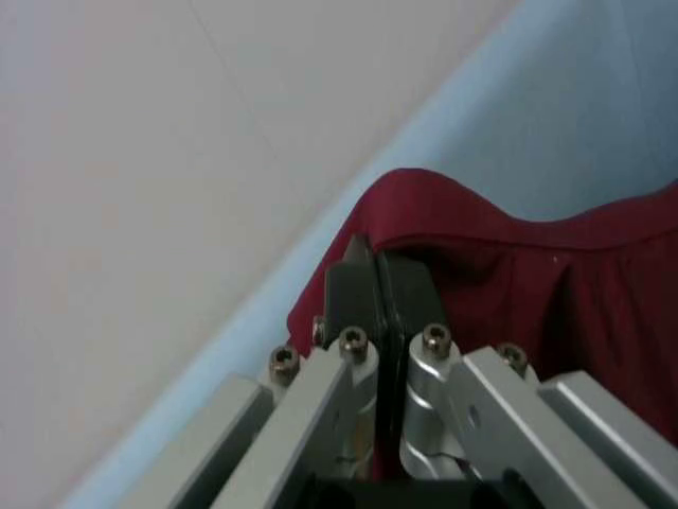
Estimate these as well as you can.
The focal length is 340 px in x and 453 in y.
point <334, 142> distance to camera: 60 centimeters.
nearer to lens (point <117, 360> / point <296, 415>): Point <296, 415>.
distance point <334, 142> to point <296, 415>: 57 centimeters.
range point <66, 290> to point <27, 431>: 17 centimeters.
